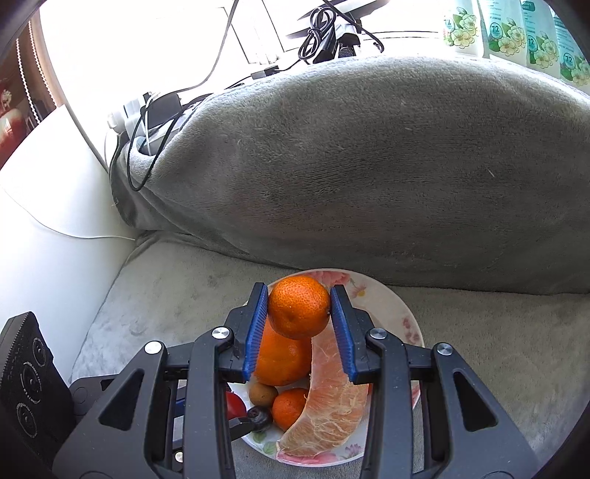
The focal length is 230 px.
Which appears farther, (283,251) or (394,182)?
(283,251)

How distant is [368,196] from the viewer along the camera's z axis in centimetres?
14.0

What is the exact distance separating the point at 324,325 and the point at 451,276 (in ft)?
0.465

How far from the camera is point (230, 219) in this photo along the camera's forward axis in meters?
0.215

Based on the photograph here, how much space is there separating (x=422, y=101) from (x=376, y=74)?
1.01 inches

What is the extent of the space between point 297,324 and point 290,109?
0.380 feet

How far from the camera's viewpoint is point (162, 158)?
163 mm

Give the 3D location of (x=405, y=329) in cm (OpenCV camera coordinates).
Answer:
(8.5, 7.6, 15.2)

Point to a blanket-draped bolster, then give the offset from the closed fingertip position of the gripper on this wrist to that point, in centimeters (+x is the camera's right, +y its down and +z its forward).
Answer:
(368, 165), offset (4.0, -7.5, -0.8)

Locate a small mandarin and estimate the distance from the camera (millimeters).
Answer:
(298, 307), 108 millimeters

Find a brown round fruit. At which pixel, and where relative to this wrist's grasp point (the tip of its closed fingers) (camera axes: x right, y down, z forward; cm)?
(262, 392), offset (-2.8, 9.1, 1.7)

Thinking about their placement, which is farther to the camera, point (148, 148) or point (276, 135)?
point (148, 148)

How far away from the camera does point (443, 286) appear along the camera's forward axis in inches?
7.22

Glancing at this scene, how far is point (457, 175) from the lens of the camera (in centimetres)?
10.1

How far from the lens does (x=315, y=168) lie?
0.433 ft

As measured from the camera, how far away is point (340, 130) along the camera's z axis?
4.35 inches

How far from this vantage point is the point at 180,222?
296 millimetres

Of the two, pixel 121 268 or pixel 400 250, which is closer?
pixel 400 250

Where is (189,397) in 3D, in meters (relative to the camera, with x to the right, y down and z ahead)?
(-0.030, 0.046, 0.045)
